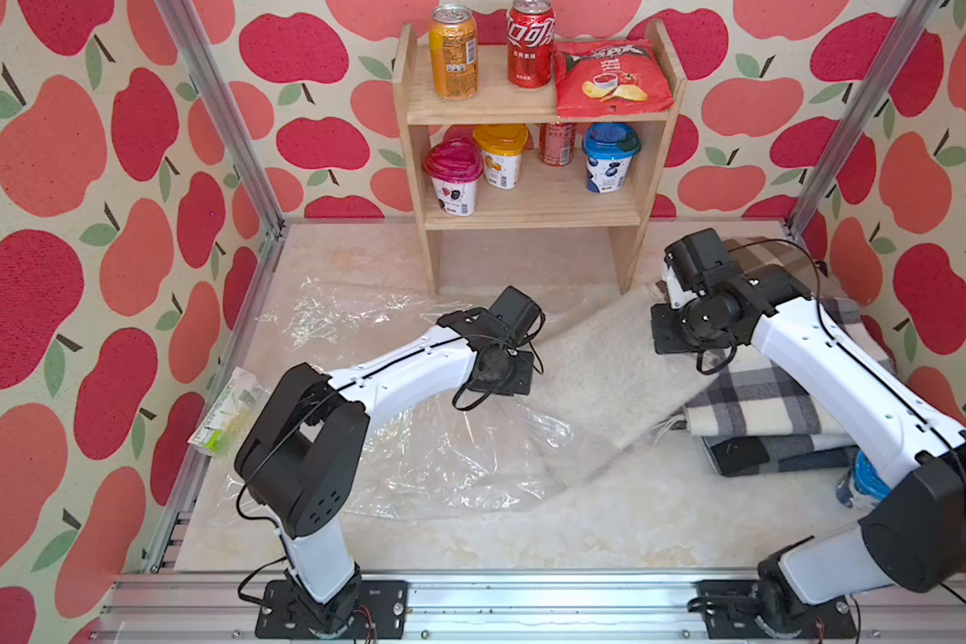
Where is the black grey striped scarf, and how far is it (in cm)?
(731, 456), 85.0 cm
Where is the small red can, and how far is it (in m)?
(557, 142), 0.980 m
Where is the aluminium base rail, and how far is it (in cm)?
(482, 630), 75.4 cm
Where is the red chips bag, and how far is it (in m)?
(592, 79), 0.765 m
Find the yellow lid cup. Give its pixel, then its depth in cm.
(502, 147), 92.4 cm
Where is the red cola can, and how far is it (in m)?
(530, 22), 0.731 m
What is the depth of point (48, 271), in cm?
65.1
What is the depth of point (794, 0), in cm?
90.4
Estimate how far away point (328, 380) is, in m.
0.51
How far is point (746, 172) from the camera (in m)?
1.18
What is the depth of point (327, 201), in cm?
124.1
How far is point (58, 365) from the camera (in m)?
0.67
